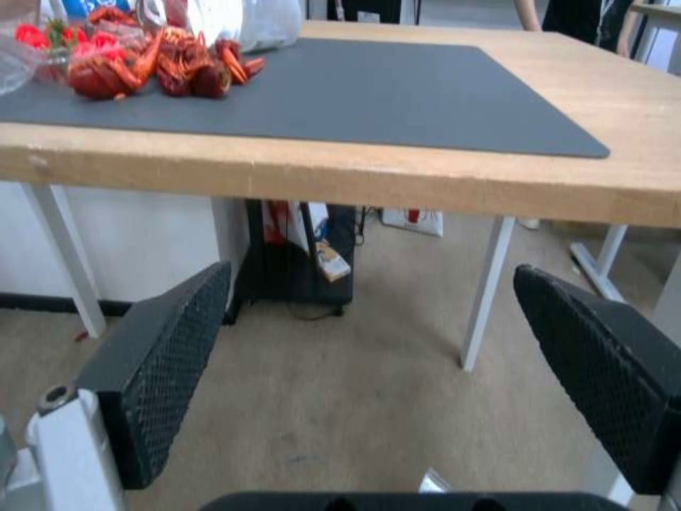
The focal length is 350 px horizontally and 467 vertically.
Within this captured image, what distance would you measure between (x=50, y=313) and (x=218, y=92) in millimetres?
1283

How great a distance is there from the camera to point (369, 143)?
0.25 m

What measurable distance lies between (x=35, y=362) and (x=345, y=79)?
122.2 centimetres

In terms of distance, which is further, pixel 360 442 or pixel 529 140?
pixel 360 442

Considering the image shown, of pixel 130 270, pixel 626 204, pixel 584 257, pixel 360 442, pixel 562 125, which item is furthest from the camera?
pixel 584 257

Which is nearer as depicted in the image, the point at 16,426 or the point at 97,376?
the point at 97,376

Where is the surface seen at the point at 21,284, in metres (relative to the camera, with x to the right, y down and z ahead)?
(-1.075, 0.070, 1.153)

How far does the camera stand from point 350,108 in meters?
0.31

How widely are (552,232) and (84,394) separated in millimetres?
1987

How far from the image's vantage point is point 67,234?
1.00 metres

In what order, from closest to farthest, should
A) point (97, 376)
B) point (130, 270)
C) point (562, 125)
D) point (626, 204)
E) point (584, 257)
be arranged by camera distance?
point (97, 376)
point (626, 204)
point (562, 125)
point (130, 270)
point (584, 257)

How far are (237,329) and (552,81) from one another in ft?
3.41

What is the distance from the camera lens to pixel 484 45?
0.57m

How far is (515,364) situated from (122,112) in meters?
1.18

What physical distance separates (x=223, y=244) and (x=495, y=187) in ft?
3.30

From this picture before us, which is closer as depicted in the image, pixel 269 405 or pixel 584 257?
pixel 269 405

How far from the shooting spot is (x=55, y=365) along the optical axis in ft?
3.45

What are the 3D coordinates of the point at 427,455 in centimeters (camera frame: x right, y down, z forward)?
(22.2, 38.8, 89.4)

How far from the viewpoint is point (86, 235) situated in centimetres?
106.4

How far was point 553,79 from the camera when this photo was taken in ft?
1.32

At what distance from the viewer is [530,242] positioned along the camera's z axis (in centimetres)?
164.2

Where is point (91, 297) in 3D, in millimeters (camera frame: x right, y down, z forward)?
(-803, 99, 1100)

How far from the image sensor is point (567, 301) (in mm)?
95
